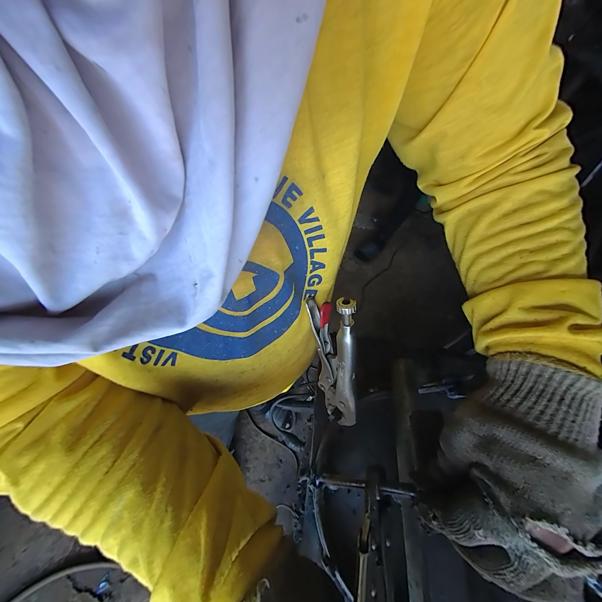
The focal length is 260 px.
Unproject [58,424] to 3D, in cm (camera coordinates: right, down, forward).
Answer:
(-16.1, 8.2, 17.5)

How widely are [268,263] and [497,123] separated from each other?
7.57 inches

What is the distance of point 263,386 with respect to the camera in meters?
0.274

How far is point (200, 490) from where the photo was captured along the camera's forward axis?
18.5 cm

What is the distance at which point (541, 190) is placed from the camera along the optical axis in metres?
0.196

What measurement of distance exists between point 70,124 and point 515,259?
0.906 feet

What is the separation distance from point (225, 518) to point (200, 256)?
0.173 metres

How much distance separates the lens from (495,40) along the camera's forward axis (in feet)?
0.516

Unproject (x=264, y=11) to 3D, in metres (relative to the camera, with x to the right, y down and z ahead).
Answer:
(-0.013, -0.104, 0.095)

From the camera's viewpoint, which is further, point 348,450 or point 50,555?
point 50,555

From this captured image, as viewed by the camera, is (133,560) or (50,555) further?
(50,555)

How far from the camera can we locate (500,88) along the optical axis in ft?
0.580

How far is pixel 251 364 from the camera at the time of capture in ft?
0.796

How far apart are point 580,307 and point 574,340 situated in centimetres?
2.6

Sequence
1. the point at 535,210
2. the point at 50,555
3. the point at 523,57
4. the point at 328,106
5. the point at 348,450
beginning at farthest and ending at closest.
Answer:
1. the point at 50,555
2. the point at 348,450
3. the point at 535,210
4. the point at 523,57
5. the point at 328,106

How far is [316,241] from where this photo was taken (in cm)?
20.1

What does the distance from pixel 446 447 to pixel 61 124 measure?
29.3 centimetres

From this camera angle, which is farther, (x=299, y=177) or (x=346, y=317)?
(x=346, y=317)

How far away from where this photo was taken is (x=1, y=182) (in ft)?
0.302

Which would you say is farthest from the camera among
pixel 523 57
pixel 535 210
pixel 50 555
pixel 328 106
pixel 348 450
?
pixel 50 555

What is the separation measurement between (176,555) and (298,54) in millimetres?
266

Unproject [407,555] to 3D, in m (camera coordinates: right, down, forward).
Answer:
(0.102, 0.242, 0.250)

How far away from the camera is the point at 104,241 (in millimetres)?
129
